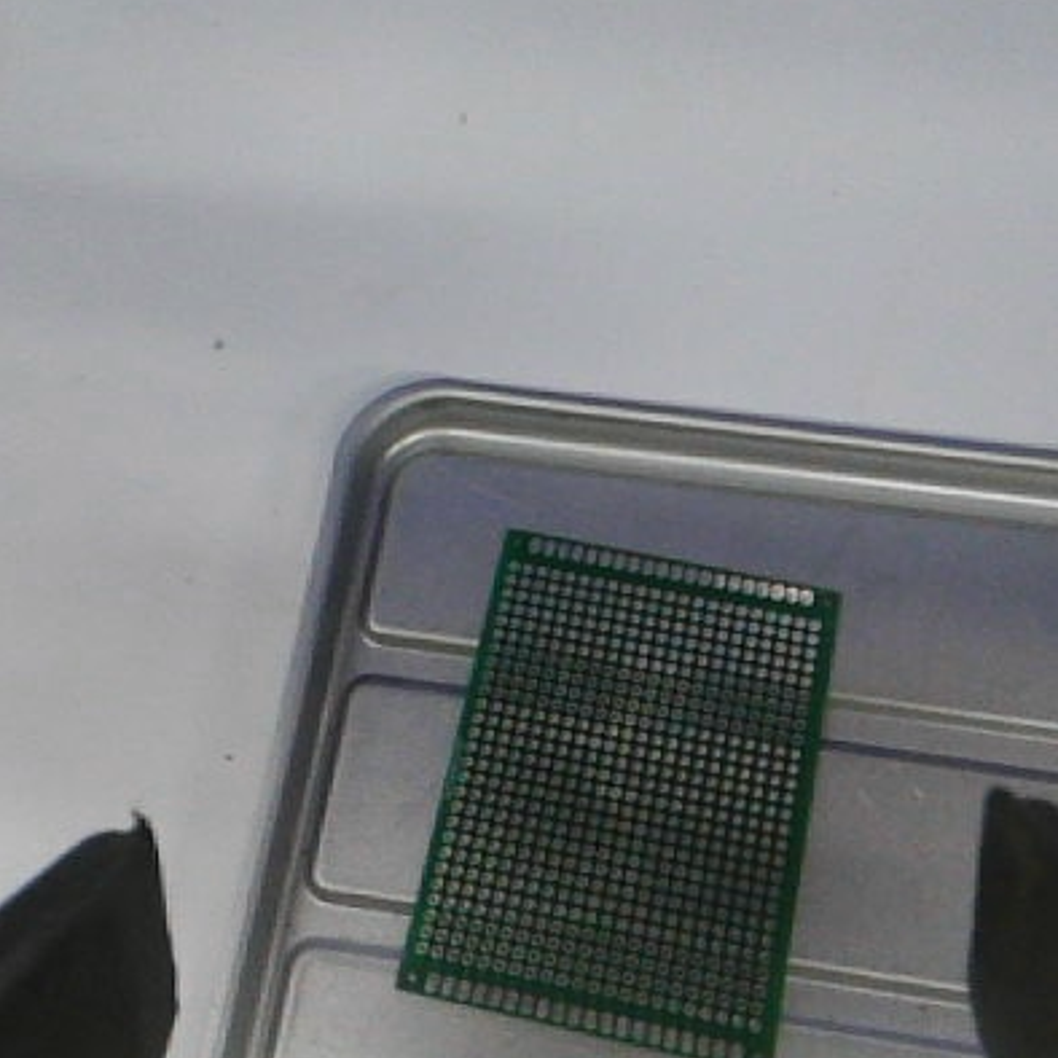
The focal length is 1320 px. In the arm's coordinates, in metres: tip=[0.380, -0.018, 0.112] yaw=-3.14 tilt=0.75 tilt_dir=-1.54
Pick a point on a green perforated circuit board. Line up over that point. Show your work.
Green perforated circuit board: pixel (616, 852)
Where the gripper would land: (592, 998)
Offset right in the image ≈ 0.004 m
Offset up in the image ≈ 0.022 m
Image right, in the arm's axes = (cos(yaw), sin(yaw)) = (cos(-3.14), sin(-3.14)) = (-1.000, -0.002)
Image up, in the arm's axes = (-sin(yaw), cos(yaw)) = (0.002, -1.000)
Move = offset right × image right + offset up × image up = 0.004 × (-1.000, -0.002) + 0.022 × (0.002, -1.000) = (-0.004, -0.022) m
Target = tip + move = (0.380, -0.018) + (-0.004, -0.022) = (0.376, -0.040) m
Distance to move = √((-0.004)² + (-0.022)²) = 0.022 m
Lined up already (within 0.02 m)? 0.022 ≥ 0.02, so no
